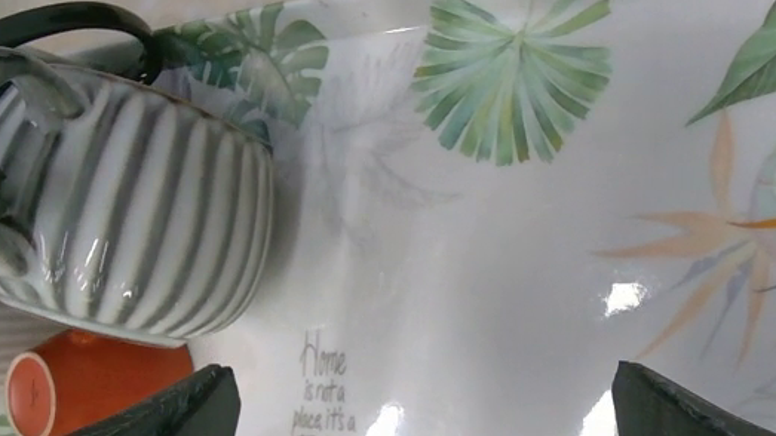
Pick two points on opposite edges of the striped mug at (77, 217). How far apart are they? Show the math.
True size ≈ 7.5 cm
Opposite edges: (46, 316), (121, 79)
Size in the image = sqrt((121 - 46)^2 + (316 - 79)^2) = 249 px
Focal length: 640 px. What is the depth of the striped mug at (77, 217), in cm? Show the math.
Distance from the camera = focal length * true size / size in the image = 640 * 7.5 / 249 = 19.3 cm
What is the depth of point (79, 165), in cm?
18.2
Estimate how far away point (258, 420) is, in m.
0.270
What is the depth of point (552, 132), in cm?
21.1
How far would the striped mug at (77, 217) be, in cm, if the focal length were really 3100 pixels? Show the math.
Distance from the camera = focal length * true size / size in the image = 3100 * 7.5 / 249 = 93.4 cm
